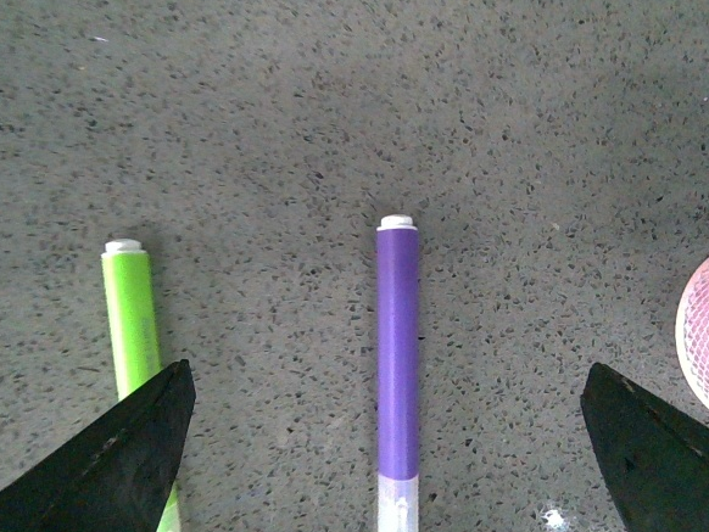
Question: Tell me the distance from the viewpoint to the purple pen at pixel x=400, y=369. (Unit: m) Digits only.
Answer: 0.179

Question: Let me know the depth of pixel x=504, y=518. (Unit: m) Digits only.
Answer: 0.190

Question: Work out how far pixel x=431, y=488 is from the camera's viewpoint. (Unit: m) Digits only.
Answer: 0.188

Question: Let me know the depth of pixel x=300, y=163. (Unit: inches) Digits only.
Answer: 7.6

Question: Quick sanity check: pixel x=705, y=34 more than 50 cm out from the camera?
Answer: nope

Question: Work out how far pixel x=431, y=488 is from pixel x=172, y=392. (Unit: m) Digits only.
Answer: 0.136

